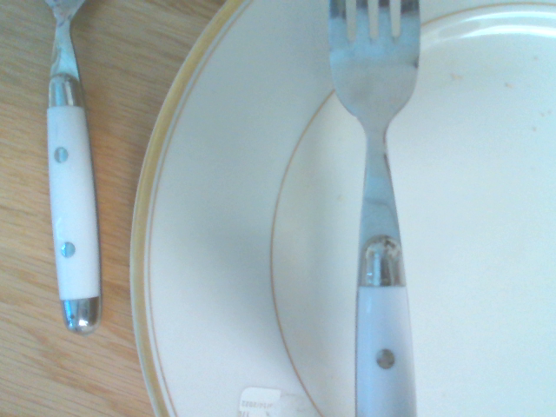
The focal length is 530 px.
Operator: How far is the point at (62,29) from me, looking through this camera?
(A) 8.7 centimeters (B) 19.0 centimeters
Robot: (B) 19.0 centimeters
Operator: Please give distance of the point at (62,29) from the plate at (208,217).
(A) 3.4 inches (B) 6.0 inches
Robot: (A) 3.4 inches
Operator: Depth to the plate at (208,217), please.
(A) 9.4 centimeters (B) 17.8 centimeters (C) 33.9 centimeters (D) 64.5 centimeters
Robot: (B) 17.8 centimeters
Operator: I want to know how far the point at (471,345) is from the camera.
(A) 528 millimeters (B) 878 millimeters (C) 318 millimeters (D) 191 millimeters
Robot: (D) 191 millimeters
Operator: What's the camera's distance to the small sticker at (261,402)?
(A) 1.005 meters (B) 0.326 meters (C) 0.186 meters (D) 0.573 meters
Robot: (C) 0.186 meters
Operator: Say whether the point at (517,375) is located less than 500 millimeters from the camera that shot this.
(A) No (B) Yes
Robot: (B) Yes
